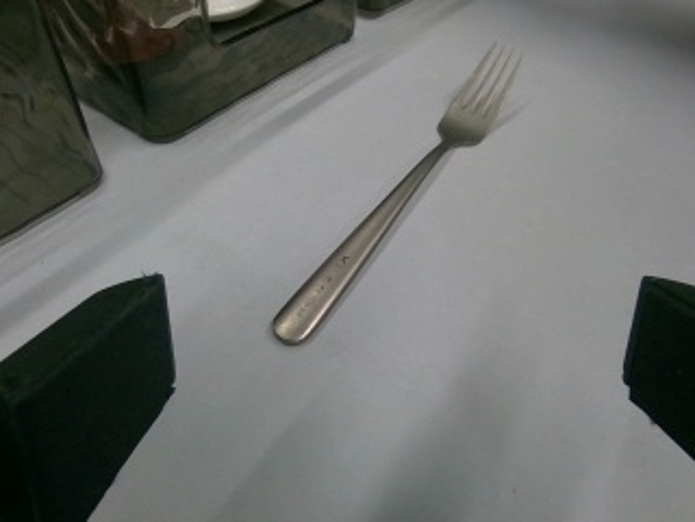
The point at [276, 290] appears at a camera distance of 16.4 cm.
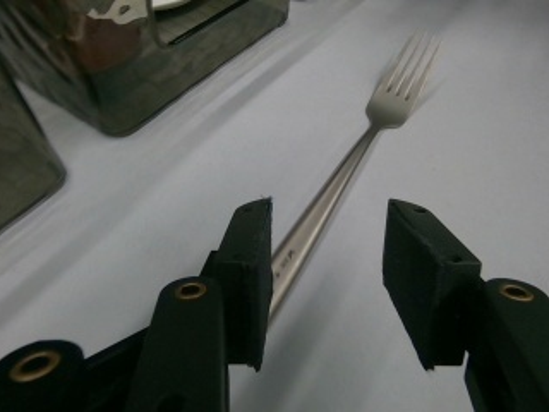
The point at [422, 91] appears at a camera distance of 22.0 cm.
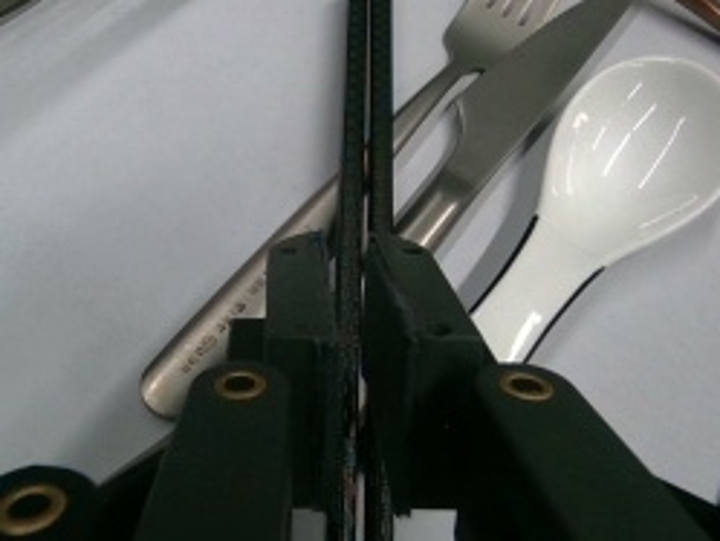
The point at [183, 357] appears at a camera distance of 12.1 cm.
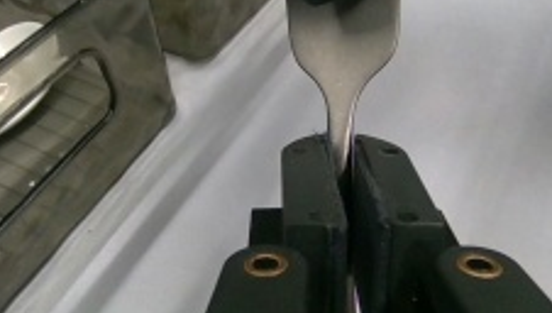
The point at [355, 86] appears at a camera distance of 9.7 cm.
